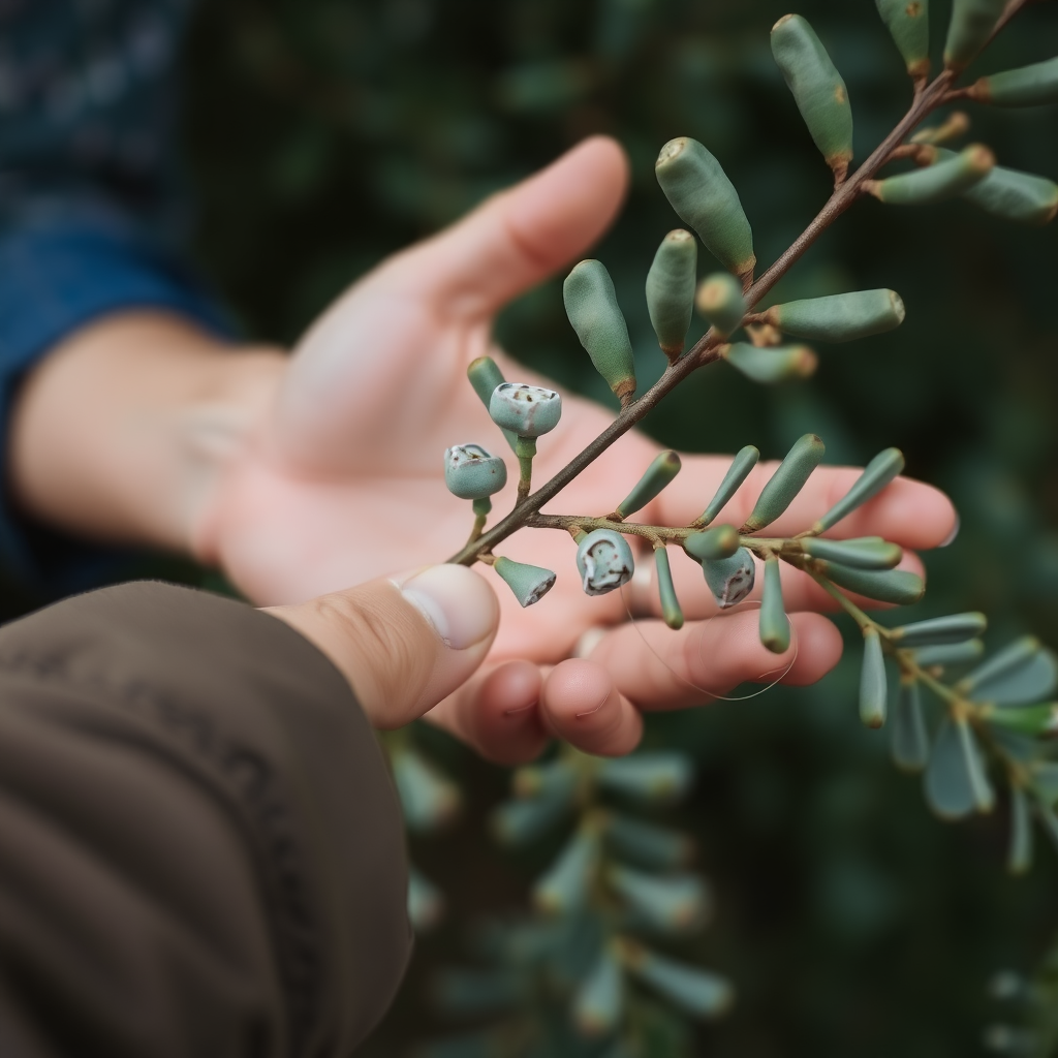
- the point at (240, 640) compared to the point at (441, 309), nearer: point at (240, 640)
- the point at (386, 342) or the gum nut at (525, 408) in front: gum nut at (525, 408)
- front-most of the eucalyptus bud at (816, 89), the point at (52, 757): point at (52, 757)
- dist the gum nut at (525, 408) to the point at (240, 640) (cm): 7.8
